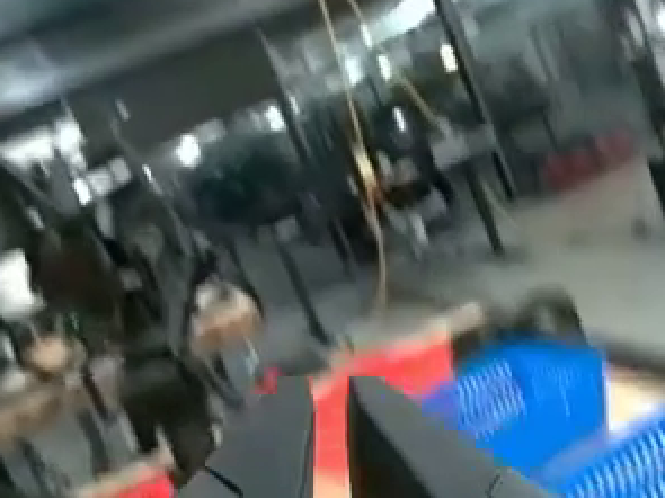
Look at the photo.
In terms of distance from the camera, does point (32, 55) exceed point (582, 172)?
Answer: no
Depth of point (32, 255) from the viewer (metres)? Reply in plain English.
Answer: Seen from the camera, point (32, 255) lies at a depth of 0.6 meters.
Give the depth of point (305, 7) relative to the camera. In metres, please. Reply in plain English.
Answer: Looking through the camera, point (305, 7) is about 4.4 meters away.
